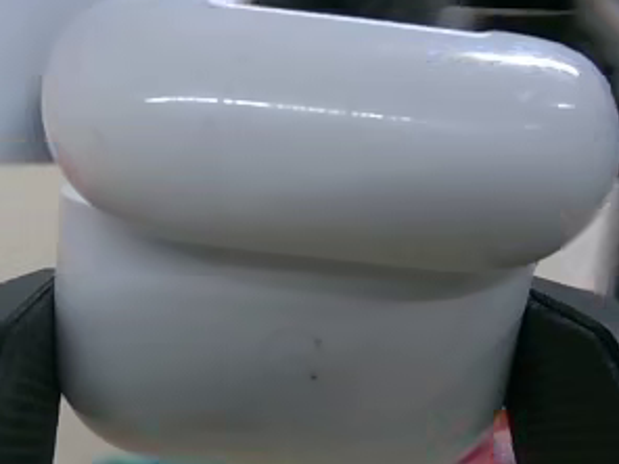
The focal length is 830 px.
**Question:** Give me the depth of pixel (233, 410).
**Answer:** Around 8.5 cm.

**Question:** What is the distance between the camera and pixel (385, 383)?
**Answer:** Around 8.5 cm.

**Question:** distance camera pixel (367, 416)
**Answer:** Around 8.6 cm.

